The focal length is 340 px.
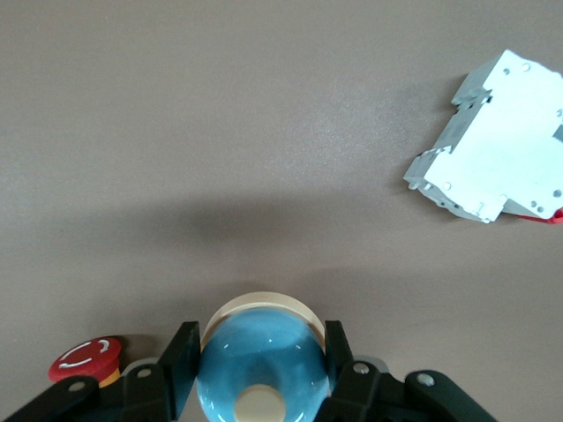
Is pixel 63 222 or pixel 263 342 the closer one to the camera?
pixel 263 342

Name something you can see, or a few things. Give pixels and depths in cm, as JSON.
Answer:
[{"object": "blue bell", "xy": [262, 374], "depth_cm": 13.3}]

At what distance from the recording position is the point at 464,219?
204 millimetres

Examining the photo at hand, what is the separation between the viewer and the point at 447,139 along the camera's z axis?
0.18 meters

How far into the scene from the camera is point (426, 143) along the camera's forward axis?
0.659 feet

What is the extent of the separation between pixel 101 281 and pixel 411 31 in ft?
0.79

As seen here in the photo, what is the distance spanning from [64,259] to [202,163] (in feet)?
0.35

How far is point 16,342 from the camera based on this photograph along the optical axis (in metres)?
0.22

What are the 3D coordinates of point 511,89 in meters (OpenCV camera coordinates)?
(0.112, -0.059, 0.164)

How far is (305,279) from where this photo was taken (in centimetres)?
21.0

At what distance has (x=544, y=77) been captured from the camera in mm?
163

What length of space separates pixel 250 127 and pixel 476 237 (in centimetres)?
15.2

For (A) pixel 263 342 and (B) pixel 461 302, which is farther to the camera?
(B) pixel 461 302

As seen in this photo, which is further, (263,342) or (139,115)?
(139,115)

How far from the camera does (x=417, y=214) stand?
20.4 cm

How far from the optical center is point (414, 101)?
0.20 metres

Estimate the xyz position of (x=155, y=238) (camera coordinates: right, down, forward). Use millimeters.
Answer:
(-78, 17, 211)
